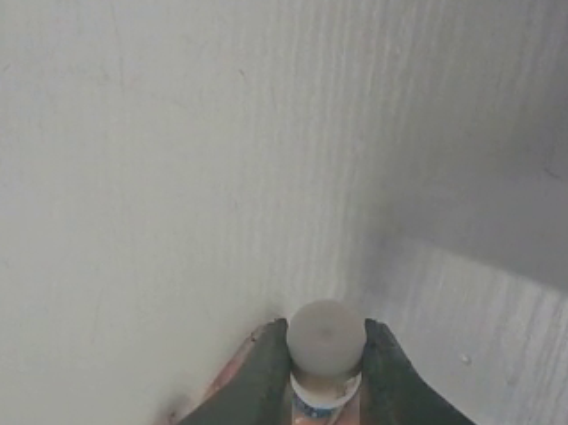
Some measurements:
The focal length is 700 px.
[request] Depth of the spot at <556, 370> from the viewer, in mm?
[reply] 160
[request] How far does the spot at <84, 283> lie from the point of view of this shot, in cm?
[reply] 24.2
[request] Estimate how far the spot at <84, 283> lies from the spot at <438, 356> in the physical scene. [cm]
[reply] 12.7
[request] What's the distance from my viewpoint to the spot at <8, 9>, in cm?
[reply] 22.2
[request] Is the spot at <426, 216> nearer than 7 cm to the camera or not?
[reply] no
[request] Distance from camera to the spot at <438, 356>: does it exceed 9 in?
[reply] no
